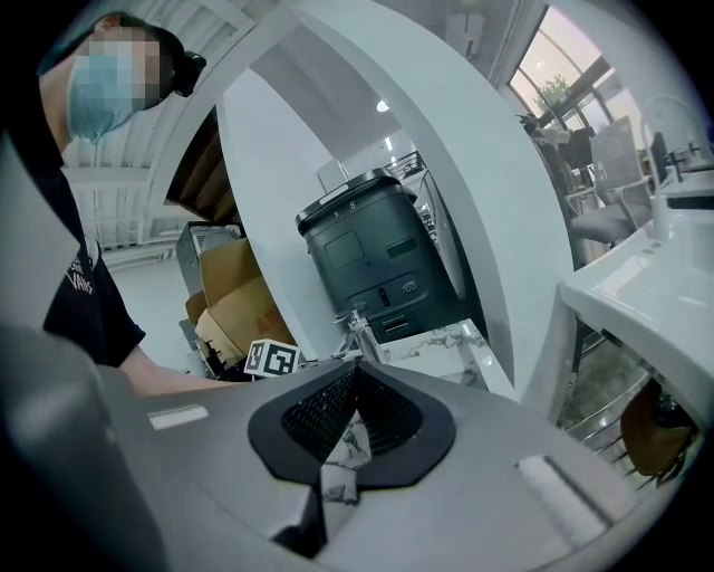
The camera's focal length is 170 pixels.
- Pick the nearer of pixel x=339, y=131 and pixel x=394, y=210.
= pixel x=394, y=210
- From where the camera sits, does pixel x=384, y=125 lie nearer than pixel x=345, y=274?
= no
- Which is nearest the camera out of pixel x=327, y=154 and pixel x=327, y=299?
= pixel x=327, y=299
